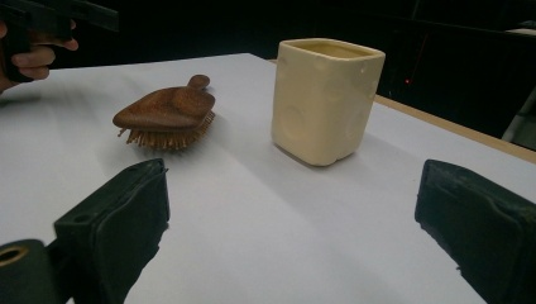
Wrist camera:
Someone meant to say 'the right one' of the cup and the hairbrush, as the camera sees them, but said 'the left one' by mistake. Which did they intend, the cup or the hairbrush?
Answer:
The cup
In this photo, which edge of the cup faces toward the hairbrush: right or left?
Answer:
Left
